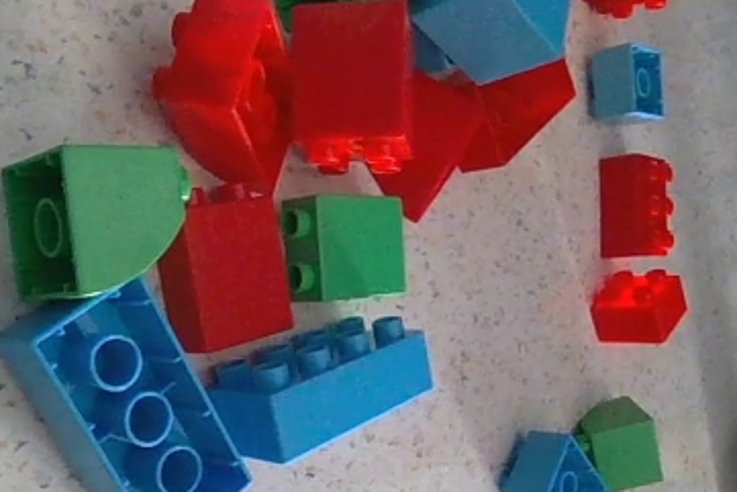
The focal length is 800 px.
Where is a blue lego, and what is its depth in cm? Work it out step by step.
Location: (99, 362)
Opposite edges: (66, 457), (197, 377)
Apparent size = sqrt((197 - 66)^2 + (457 - 377)^2) = 153 px
Real size ≈ 3.6 cm
Distance = focal length * real size / apparent size = 800 * 3.6 / 153 = 18.8 cm
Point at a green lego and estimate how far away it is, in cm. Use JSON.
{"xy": [94, 213], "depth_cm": 16.7}
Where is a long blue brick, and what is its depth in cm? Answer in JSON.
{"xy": [552, 484], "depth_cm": 31.1}
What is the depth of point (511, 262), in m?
0.329
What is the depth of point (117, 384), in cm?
18.1
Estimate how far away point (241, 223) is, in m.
0.213
